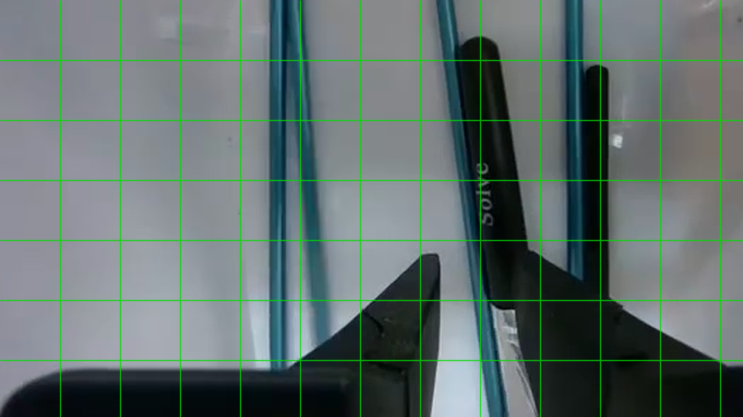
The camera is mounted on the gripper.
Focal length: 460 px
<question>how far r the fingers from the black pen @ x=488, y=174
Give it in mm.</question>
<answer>24 mm</answer>
